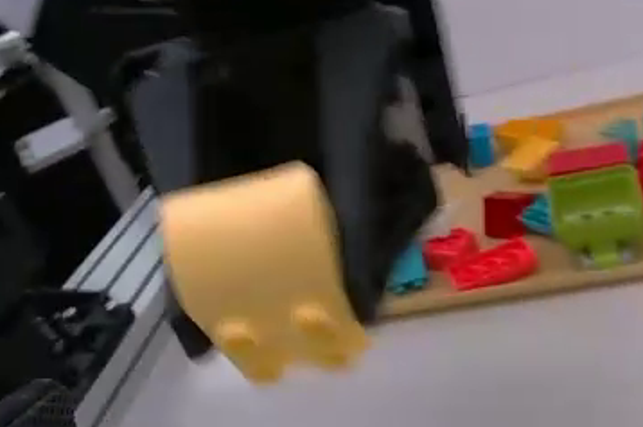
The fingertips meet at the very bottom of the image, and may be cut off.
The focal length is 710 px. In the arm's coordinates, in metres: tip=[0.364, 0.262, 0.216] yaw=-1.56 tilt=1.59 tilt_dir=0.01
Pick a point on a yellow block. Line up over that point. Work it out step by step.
Yellow block: pixel (246, 239)
Spot straight below the gripper: below the picture
Gap right in the picture ≈ -0.029 m
Gap up in the picture ≈ 0.044 m
Picture right, in the arm's axes = (cos(yaw), sin(yaw)) = (cos(-1.56), sin(-1.56)) = (0.011, -1.000)
Picture up, in the arm's axes = (-sin(yaw), cos(yaw)) = (1.000, 0.011)
Move = gap right × picture right + gap up × picture up = -0.029 × (0.011, -1.000) + 0.044 × (1.000, 0.011) = (0.044, 0.029) m
Goal = tip + move = (0.364, 0.262) + (0.044, 0.029) = (0.408, 0.291) m
Distance to move = √(0.044² + 0.029²) = 0.053 m
Lined up to begin with (within 0.02 m)? 0.053 ≥ 0.02, so no
